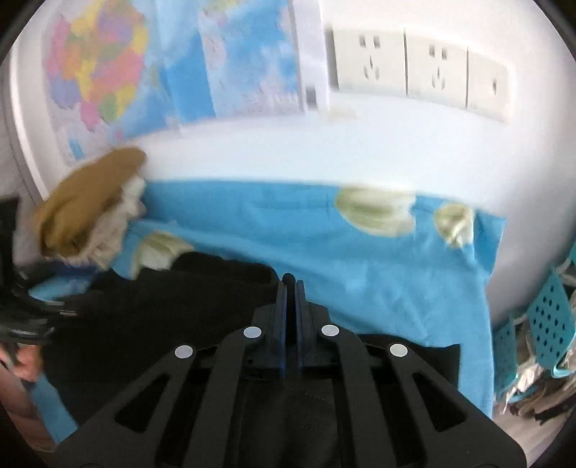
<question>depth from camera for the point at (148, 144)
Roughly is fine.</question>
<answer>0.35 metres</answer>
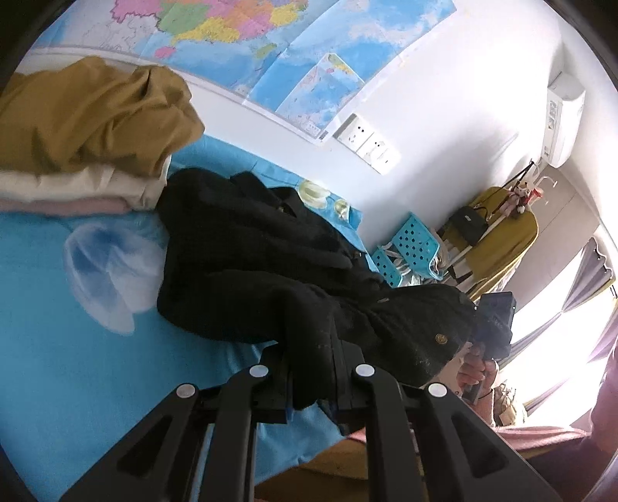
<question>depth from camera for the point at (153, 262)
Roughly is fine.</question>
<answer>0.24 metres</answer>
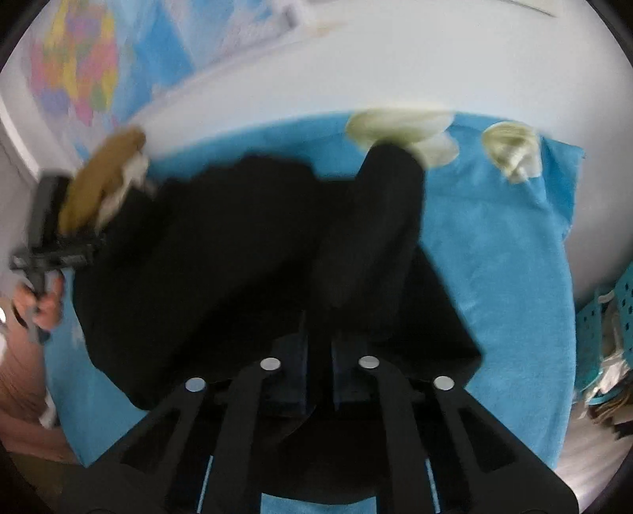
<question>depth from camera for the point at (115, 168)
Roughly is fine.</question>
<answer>0.28 metres</answer>
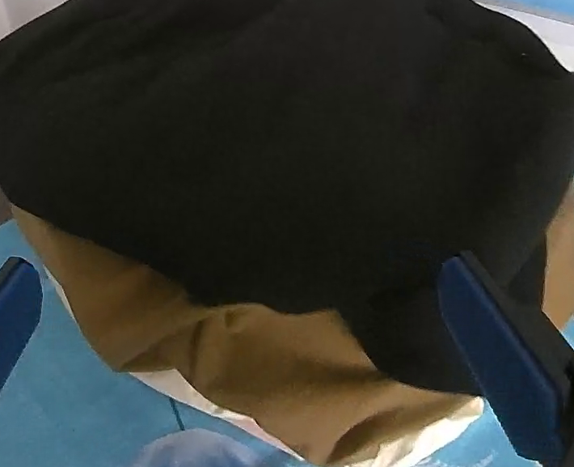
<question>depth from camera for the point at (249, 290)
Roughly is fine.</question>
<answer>0.15 metres</answer>
